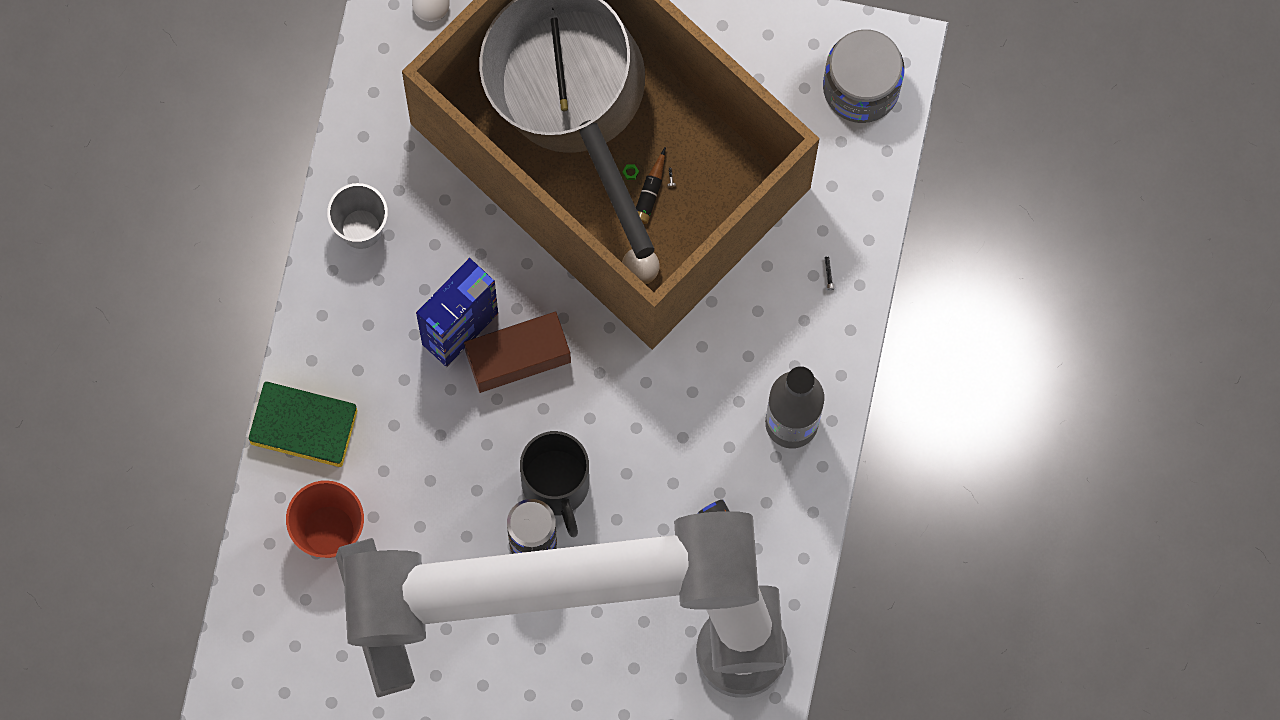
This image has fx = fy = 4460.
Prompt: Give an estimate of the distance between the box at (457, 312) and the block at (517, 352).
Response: Approximately 0.13 metres

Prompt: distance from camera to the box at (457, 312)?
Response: Approximately 4.86 metres

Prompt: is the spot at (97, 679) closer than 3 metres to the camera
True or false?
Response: False

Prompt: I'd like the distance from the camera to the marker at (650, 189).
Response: Approximately 5.04 metres

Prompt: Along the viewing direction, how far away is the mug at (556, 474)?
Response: Approximately 4.99 metres

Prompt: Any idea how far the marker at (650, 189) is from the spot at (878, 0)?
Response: Approximately 0.93 metres

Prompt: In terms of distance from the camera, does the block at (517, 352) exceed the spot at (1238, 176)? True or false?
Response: False

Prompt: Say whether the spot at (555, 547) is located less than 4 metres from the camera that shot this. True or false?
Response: False

